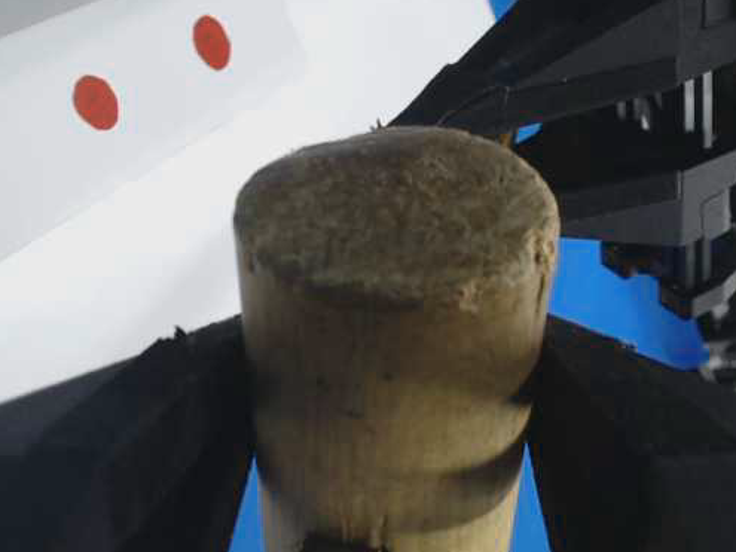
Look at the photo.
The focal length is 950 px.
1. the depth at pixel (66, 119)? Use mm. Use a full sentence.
Relative to the camera, pixel (66, 119) sits at a depth of 302 mm.
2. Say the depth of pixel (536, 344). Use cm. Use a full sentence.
The z-distance from the camera to pixel (536, 344) is 12 cm.
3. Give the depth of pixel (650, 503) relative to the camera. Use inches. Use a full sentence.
The camera sees pixel (650, 503) at a depth of 4 in.
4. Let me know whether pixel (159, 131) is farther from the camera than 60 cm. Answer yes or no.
no
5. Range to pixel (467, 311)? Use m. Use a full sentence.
The estimated depth of pixel (467, 311) from the camera is 0.11 m.
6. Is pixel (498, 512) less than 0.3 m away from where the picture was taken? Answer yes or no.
yes
